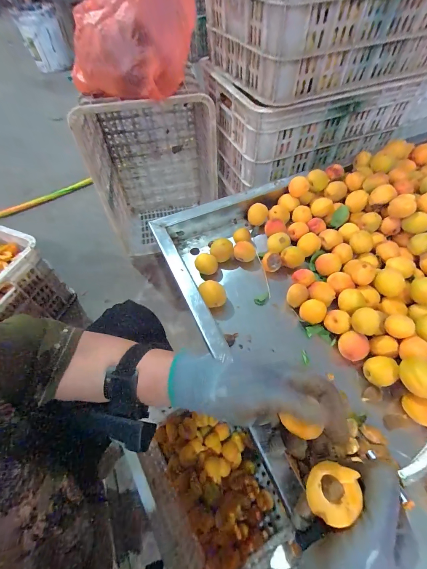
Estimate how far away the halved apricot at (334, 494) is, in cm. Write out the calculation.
Edge pixels: (334, 461), (334, 528)
True span ≈ 5.5 cm
Span in pixels = 528 − 461 = 67 px
Focal length ≈ 270 px
Distance from the camera = focal length × true span ÷ span in pixels = 270 × 5.5 ÷ 67 = 22.2 cm
